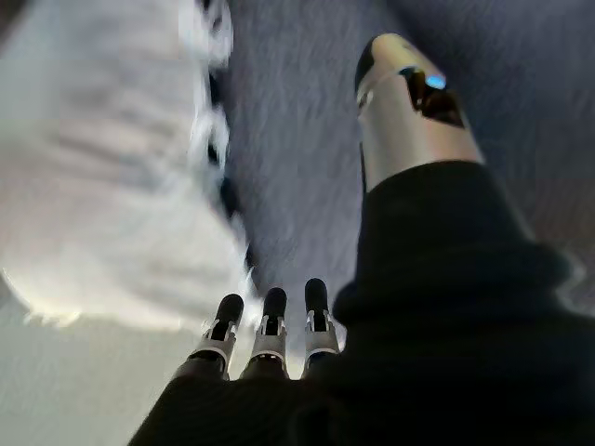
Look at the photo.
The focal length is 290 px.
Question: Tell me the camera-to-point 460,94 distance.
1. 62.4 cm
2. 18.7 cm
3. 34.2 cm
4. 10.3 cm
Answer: 1

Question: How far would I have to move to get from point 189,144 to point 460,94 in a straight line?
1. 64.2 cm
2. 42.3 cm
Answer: 1

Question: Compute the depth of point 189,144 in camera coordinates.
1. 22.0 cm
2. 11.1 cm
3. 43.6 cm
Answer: 1

